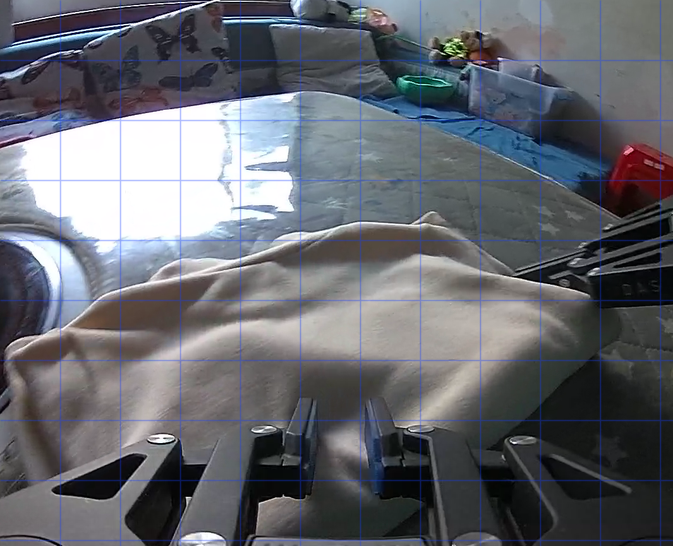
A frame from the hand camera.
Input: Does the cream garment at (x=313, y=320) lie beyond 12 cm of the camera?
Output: Yes
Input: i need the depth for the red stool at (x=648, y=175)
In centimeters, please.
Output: Its depth is about 145.8 cm.
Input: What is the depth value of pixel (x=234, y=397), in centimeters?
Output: That's 15.9 cm.
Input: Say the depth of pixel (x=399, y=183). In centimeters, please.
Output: Its depth is about 42.9 cm.
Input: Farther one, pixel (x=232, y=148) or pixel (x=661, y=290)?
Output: Pixel (x=232, y=148) sits farther back.
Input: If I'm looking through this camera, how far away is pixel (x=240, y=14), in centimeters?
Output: About 232.7 cm from the camera.
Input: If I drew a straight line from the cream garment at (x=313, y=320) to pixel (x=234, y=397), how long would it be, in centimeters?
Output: Looks like 5.2 cm.
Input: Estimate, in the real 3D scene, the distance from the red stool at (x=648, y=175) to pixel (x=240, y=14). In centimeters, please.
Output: roughly 219.7 cm
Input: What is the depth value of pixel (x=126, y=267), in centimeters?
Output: The depth is 27.2 cm.
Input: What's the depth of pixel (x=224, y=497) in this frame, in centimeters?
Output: Pixel (x=224, y=497) sits about 7.3 cm away.
